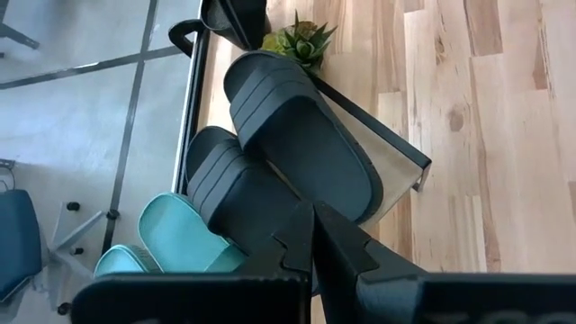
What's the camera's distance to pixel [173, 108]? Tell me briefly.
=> The depth of pixel [173, 108] is 191.3 cm.
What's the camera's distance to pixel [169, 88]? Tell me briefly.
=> The depth of pixel [169, 88] is 197.3 cm.
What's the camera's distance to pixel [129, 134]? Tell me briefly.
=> The depth of pixel [129, 134] is 202.9 cm.
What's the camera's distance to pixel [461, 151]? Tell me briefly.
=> The depth of pixel [461, 151] is 41.7 cm.
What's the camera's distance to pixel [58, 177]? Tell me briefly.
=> The depth of pixel [58, 177] is 222.6 cm.
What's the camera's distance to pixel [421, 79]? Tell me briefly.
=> The depth of pixel [421, 79] is 46.0 cm.
